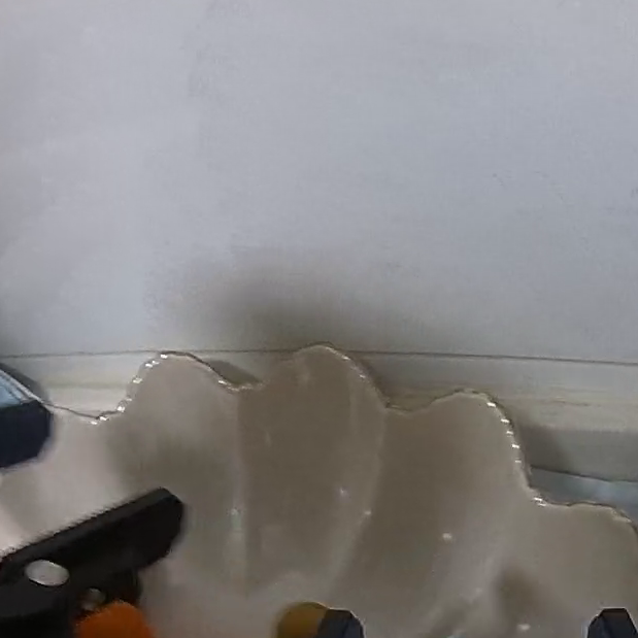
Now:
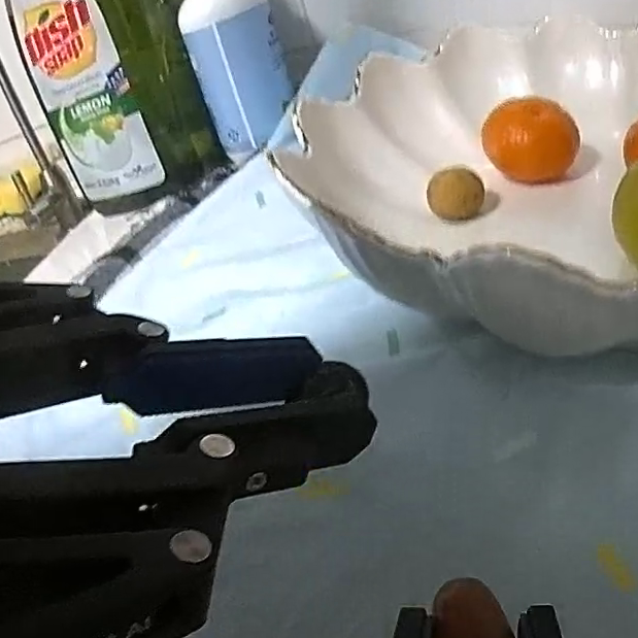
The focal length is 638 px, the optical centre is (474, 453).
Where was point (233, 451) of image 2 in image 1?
moved
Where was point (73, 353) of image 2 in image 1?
moved
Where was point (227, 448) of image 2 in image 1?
moved
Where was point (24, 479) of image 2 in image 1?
on the gripper
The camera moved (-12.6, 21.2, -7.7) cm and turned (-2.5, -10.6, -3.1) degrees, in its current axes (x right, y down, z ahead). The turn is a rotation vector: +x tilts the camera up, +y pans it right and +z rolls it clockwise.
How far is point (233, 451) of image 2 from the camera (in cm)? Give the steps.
In image 1: it moved, so can't triangulate
Estimated depth ≈ 12.0 cm
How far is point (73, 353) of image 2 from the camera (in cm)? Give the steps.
In image 1: it moved, so can't triangulate
Estimated depth ≈ 12.7 cm
